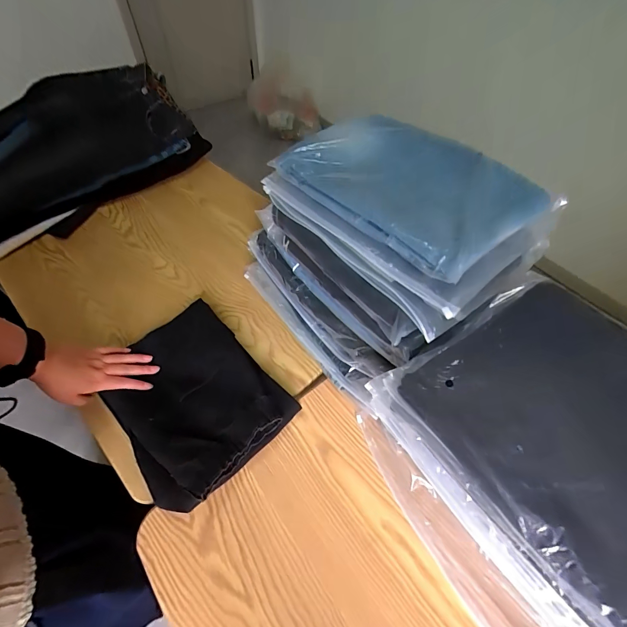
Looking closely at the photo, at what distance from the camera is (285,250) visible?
0.56 meters

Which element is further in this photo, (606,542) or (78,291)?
(78,291)

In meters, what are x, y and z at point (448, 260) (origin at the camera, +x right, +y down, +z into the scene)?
(0.135, -0.053, 0.341)

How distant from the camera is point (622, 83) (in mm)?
461

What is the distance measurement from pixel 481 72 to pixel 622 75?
0.30 metres

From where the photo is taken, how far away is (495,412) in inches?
13.20

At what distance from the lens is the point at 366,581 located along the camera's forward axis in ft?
1.41

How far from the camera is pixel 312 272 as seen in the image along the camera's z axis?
50.9 cm

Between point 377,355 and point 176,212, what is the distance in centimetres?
67.4

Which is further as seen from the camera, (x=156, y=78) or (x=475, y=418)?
(x=156, y=78)

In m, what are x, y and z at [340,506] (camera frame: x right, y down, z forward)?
(0.037, 0.271, 0.476)

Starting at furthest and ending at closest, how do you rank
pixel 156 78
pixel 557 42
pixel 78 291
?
pixel 156 78
pixel 78 291
pixel 557 42

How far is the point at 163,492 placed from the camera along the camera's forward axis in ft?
1.50

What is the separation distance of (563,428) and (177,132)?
108.2 cm

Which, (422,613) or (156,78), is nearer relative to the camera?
(422,613)

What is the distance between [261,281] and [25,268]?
52.9 cm

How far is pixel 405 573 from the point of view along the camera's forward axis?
435 millimetres

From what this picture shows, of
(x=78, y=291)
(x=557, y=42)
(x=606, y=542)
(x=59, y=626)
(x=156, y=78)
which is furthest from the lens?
(x=156, y=78)

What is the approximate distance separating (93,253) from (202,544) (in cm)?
64.8

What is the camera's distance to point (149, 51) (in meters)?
2.20

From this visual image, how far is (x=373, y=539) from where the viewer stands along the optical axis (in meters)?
0.46

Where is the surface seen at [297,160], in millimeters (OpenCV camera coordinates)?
(-23, -220, 488)

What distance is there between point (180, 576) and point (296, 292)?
421 mm
